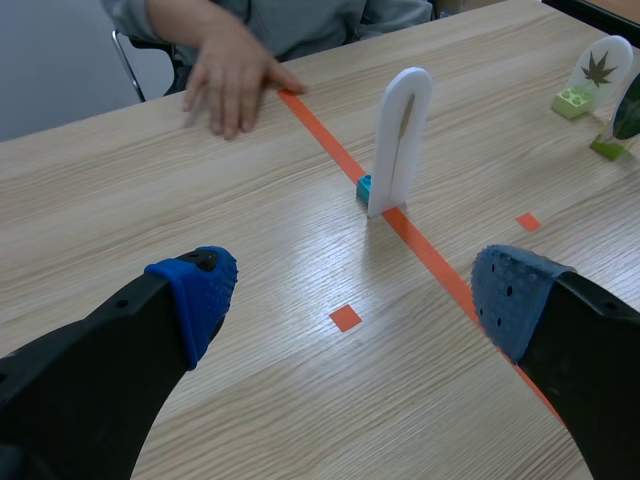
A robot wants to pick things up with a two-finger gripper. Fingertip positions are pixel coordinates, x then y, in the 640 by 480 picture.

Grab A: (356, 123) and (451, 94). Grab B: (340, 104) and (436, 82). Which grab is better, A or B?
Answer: A

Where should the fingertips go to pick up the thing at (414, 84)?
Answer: [[371, 101], [431, 115]]

